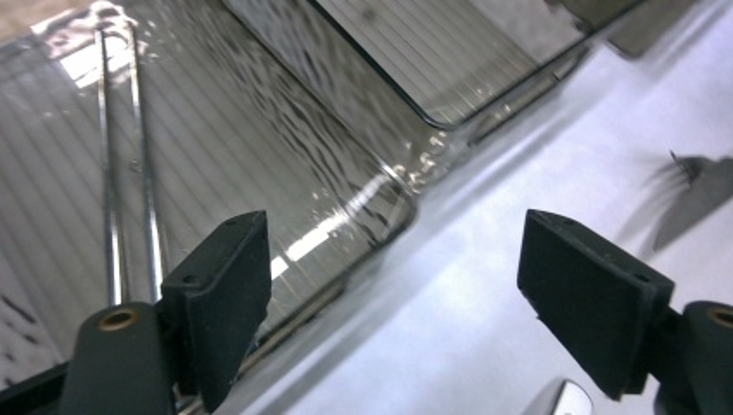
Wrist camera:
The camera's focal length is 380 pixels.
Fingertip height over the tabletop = 9cm
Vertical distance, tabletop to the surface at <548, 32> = 2cm
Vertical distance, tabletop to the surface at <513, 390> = 0cm
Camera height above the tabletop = 20cm
